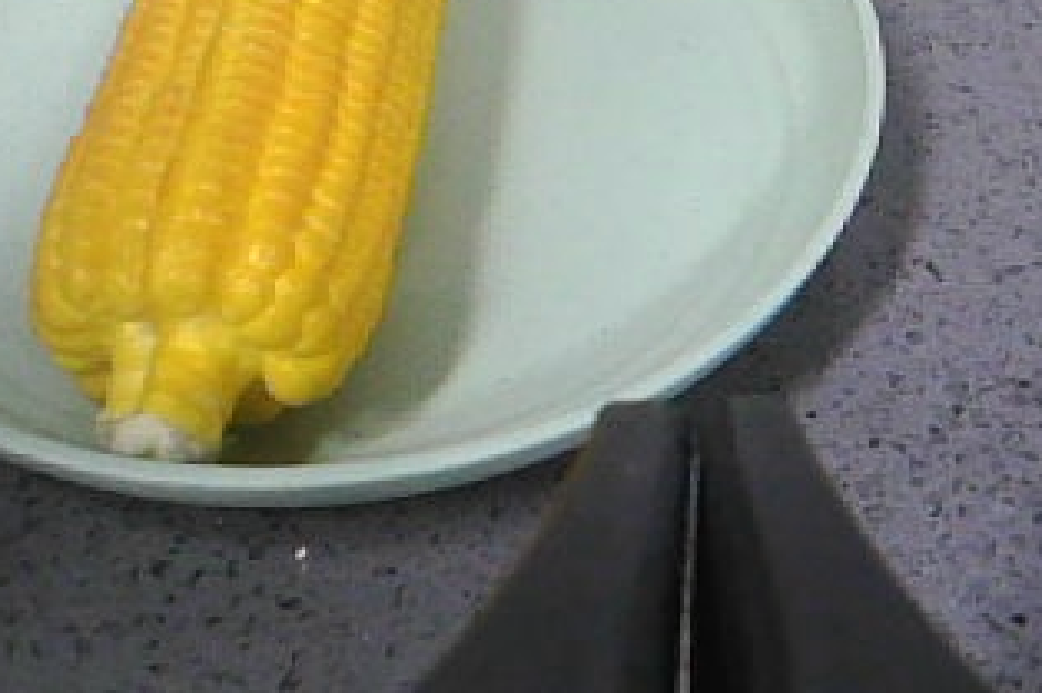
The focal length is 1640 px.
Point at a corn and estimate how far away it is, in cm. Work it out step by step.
Position in the image: (223, 213)
Edges: (119, 35), (427, 103)
Size in the image = sqrt((427 - 119)^2 + (103 - 35)^2) = 315 px
True size ≈ 4.8 cm
Distance = focal length * true size / size in the image = 1640 * 4.8 / 315 = 25.0 cm
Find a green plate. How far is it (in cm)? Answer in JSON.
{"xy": [658, 87], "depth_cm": 29.8}
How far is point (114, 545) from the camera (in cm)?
23.1
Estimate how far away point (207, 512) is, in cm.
23.7
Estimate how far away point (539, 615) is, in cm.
8.6
